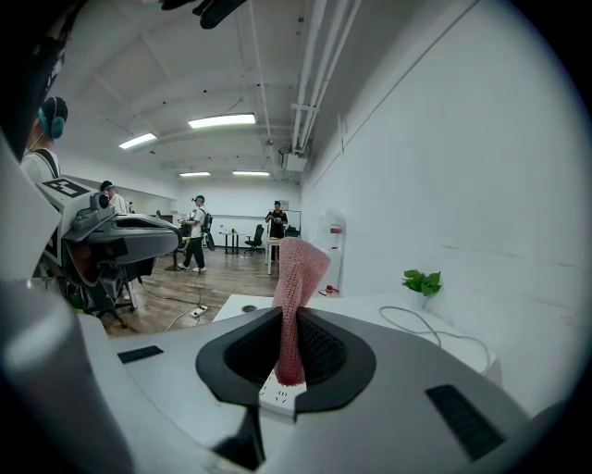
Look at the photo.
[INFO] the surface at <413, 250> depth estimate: 63.0 centimetres
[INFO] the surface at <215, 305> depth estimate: 169.9 centimetres
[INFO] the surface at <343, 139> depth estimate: 157.0 centimetres
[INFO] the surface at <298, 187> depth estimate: 536.9 centimetres
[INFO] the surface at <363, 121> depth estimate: 107.1 centimetres
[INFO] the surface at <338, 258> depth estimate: 155.6 centimetres
